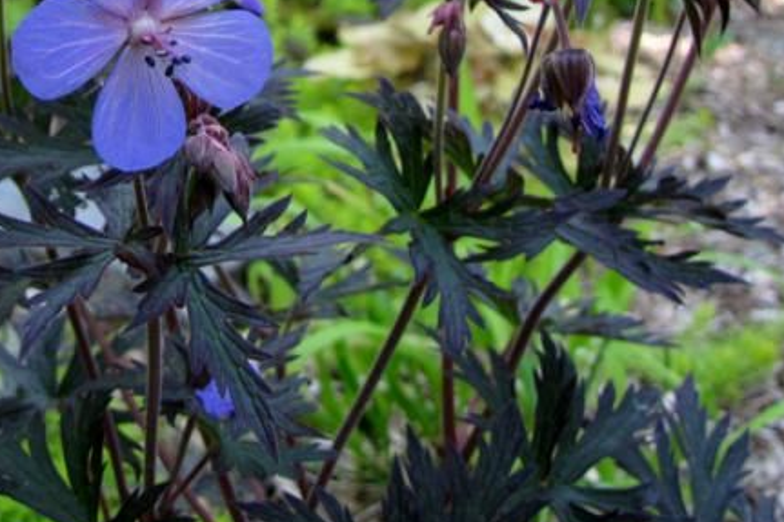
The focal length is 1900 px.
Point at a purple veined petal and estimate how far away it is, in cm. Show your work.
Position in the image: (137, 115)
Endpoints: (135, 171), (139, 53)
Apparent size = sqrt((139 - 135)^2 + (171 - 53)^2) = 118 px
Actual size: about 1.8 cm
Depth = focal length * actual size / apparent size = 1900 * 1.8 / 118 = 29.0 cm
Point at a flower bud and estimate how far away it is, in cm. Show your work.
Position in the image: (221, 162)
Endpoints: (193, 120), (248, 210)
Apparent size = sqrt((248 - 193)^2 + (210 - 120)^2) = 105 px
Actual size: about 1.6 cm
Depth = focal length * actual size / apparent size = 1900 * 1.6 / 105 = 29.0 cm
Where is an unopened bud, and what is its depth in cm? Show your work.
Position in the image: (450, 35)
Endpoints: (448, 0), (453, 75)
Apparent size = sqrt((453 - 448)^2 + (75 - 0)^2) = 75 px
Actual size: about 1.3 cm
Depth = focal length * actual size / apparent size = 1900 * 1.3 / 75 = 32.9 cm
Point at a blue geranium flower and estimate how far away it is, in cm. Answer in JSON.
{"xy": [146, 35], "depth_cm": 28.8}
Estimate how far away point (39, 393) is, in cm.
38.6
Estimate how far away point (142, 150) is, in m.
0.282
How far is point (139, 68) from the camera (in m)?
0.288
